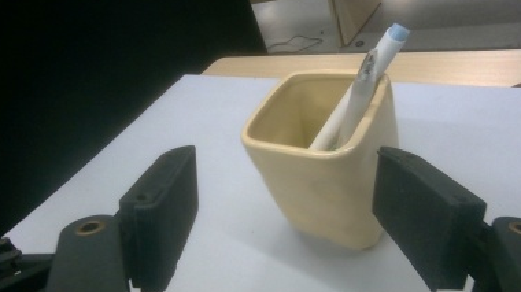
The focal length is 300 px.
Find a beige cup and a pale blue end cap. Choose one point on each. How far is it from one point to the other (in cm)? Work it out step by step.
Beige cup: pixel (318, 181), depth: about 17.6 cm
Pale blue end cap: pixel (399, 32), depth: about 16.9 cm
Offset across the image: about 9.7 cm
Depth offset = 17.6 - 16.9 = 0.7 cm
Distance = sqrt(offset across the image^2 + depth offset^2) = sqrt(9.7^2 + 0.7^2) = 9.7 cm
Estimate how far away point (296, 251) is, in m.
0.25
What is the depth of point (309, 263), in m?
0.24
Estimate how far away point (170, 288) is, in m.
0.27
